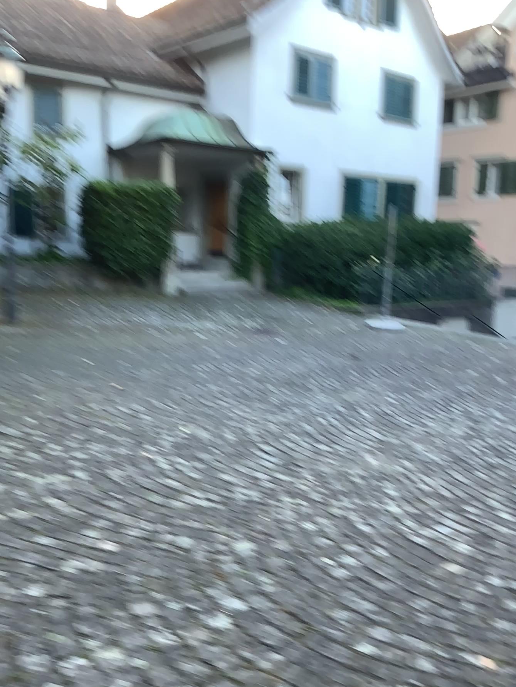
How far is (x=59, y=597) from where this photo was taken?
2249 millimetres

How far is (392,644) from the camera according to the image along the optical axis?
2159 mm

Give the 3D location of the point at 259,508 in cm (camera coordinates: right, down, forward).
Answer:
(1, 87, 322)

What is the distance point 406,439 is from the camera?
15.5 feet

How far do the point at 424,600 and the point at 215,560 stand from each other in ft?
2.83

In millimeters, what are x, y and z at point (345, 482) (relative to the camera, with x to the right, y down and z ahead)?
(532, 846, 3735)

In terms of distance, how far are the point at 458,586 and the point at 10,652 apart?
175cm

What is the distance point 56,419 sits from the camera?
4.40 meters

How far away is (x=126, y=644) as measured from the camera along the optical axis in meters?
2.02

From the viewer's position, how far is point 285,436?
179 inches

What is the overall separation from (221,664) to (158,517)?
3.62 feet

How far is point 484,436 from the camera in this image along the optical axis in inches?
193

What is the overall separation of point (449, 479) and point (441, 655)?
1905 mm

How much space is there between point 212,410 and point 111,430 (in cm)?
99

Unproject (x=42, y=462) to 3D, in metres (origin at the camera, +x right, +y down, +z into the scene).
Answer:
(-1.25, 0.69, 3.57)

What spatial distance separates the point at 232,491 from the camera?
3.42 metres

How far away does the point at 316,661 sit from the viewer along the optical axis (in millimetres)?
2025

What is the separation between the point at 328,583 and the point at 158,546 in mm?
753
